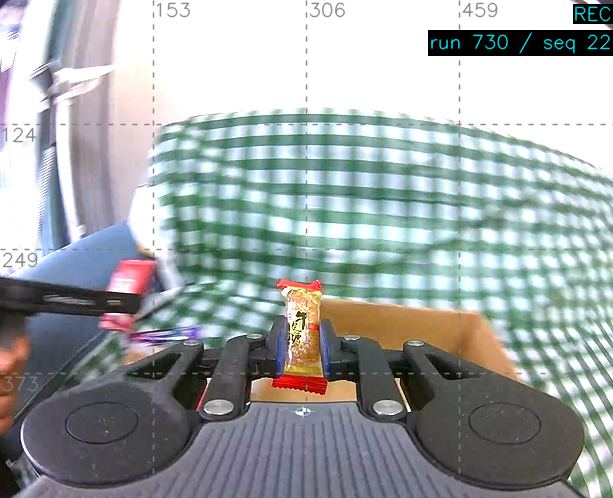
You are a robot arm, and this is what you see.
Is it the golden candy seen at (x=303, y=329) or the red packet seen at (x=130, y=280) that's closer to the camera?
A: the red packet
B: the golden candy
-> B: the golden candy
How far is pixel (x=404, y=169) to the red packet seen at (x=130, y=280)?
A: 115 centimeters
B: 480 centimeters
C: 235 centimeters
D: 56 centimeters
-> D: 56 centimeters
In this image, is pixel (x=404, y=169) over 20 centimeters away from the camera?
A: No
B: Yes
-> B: Yes
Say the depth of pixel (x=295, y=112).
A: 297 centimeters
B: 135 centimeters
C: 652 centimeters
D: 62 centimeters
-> D: 62 centimeters
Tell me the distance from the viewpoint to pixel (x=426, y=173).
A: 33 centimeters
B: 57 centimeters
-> B: 57 centimeters
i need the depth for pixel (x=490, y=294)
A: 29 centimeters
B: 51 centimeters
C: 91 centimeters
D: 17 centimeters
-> B: 51 centimeters
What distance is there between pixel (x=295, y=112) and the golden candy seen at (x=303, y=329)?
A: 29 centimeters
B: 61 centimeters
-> B: 61 centimeters
